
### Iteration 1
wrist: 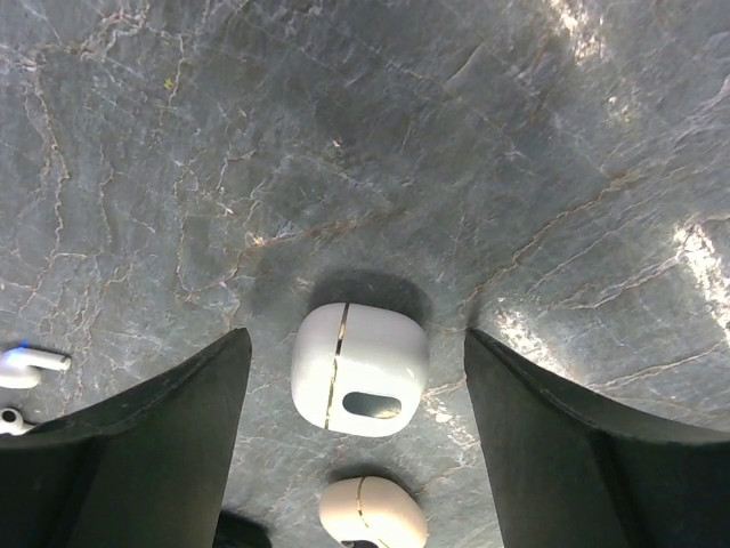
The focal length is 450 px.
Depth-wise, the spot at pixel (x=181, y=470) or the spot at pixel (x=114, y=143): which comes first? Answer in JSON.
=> {"result": "spot at pixel (x=181, y=470)"}
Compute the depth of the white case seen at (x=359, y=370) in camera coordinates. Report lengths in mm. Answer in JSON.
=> {"result_mm": 135}
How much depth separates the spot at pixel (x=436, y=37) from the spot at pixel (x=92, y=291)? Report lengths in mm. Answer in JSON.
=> {"result_mm": 64}
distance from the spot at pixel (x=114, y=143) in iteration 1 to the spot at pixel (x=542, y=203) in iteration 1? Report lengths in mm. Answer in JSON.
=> {"result_mm": 119}

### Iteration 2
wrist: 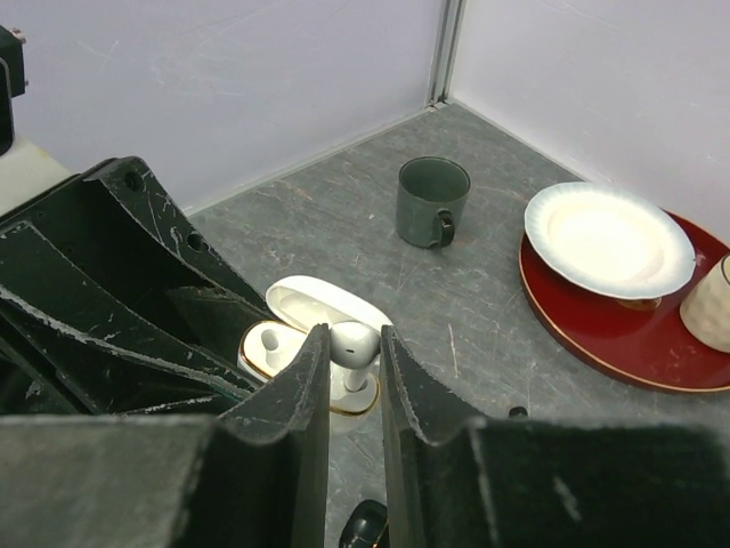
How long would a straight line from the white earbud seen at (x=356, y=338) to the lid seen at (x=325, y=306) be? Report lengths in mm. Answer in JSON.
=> {"result_mm": 24}
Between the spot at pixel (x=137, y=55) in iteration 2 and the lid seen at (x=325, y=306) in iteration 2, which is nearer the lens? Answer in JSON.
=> {"result": "lid seen at (x=325, y=306) in iteration 2"}
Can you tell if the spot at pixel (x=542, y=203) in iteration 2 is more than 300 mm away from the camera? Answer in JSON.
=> {"result": true}

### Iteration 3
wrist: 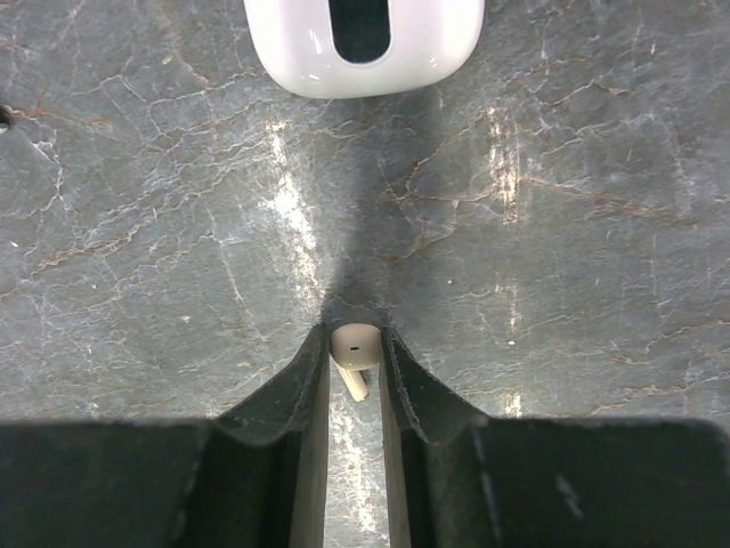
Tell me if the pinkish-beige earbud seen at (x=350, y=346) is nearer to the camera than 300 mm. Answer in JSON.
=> {"result": true}
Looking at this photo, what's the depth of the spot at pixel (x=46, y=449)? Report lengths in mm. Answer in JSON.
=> {"result_mm": 33}

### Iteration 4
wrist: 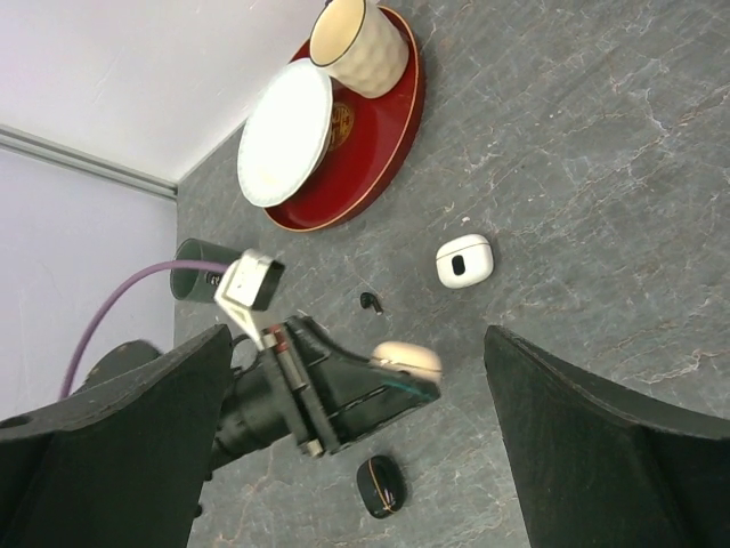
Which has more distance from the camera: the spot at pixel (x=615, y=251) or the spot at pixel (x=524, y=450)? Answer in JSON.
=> {"result": "spot at pixel (x=615, y=251)"}
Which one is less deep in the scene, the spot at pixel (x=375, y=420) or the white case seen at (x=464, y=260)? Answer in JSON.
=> {"result": "spot at pixel (x=375, y=420)"}

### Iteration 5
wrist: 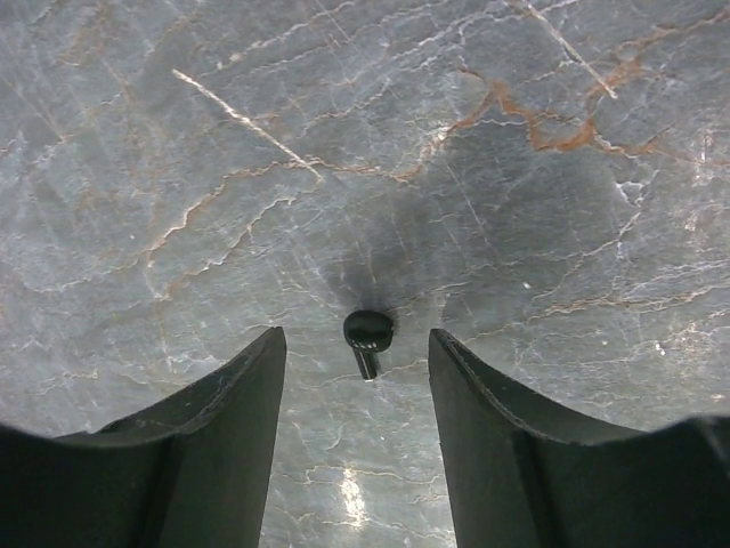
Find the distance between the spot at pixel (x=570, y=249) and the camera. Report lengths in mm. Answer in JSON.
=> {"result_mm": 130}
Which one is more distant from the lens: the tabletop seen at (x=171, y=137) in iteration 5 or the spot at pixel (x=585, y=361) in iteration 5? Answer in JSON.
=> {"result": "tabletop seen at (x=171, y=137) in iteration 5"}
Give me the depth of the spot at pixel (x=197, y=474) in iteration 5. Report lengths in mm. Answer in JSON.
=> {"result_mm": 67}
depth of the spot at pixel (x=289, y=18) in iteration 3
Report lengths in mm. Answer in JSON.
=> {"result_mm": 94}
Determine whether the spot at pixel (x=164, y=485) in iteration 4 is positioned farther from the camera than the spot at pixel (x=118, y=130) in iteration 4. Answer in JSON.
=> {"result": false}
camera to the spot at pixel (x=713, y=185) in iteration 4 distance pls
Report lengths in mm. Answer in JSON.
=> {"result_mm": 304}
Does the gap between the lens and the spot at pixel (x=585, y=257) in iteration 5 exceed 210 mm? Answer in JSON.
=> {"result": false}
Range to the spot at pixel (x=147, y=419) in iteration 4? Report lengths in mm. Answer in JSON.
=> {"result_mm": 92}
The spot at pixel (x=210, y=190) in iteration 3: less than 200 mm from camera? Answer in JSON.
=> {"result": true}
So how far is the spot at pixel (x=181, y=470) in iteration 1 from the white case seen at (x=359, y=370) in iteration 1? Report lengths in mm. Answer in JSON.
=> {"result_mm": 58}
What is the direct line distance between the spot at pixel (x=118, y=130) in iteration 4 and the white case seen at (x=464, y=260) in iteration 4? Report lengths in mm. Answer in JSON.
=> {"result_mm": 711}
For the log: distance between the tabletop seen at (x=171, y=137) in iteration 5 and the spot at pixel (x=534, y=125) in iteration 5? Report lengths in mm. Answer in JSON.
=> {"result_mm": 132}
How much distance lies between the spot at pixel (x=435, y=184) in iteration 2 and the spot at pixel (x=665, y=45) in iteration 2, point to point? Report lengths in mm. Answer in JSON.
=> {"result_mm": 344}
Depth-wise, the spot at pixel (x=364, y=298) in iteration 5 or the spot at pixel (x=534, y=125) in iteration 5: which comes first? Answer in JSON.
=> {"result": "spot at pixel (x=534, y=125) in iteration 5"}
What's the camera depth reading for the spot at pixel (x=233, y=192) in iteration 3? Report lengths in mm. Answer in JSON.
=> {"result_mm": 136}
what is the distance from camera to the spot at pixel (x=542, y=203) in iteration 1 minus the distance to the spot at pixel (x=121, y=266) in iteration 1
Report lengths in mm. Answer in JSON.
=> {"result_mm": -33}
